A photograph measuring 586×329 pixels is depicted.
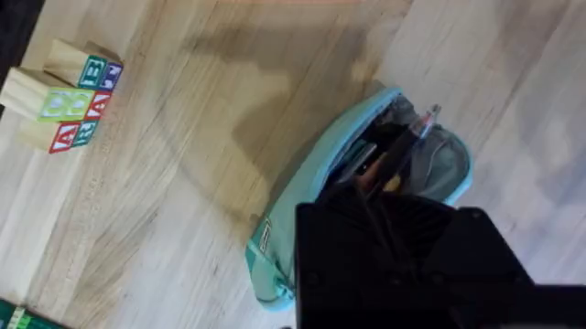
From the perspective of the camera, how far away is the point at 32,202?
1.138ft

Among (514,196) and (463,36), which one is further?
(514,196)

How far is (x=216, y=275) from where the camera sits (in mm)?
361

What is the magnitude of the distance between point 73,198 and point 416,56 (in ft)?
1.243

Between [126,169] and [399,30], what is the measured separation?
308 mm

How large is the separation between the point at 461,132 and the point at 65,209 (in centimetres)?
41.8

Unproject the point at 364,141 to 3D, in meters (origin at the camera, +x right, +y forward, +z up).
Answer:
(0.069, 0.310, 0.025)

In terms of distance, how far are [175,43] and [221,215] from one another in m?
0.178

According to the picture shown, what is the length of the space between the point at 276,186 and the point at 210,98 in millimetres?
113

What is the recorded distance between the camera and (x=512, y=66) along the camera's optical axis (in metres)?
0.335

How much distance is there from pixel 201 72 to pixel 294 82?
0.092 metres

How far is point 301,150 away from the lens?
1.128 ft

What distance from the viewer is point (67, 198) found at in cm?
34.7

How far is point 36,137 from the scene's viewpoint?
279 millimetres

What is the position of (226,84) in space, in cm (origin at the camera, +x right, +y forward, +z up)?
(-6.4, 33.3, 8.4)

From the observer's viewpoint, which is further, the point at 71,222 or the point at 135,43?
the point at 71,222

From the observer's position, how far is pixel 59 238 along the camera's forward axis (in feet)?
1.157

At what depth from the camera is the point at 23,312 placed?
36.0 cm

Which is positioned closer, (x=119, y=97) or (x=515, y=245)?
(x=119, y=97)

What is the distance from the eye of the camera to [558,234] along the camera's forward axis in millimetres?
362

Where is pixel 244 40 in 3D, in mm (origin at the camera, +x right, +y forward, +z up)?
(-45, 328, 125)
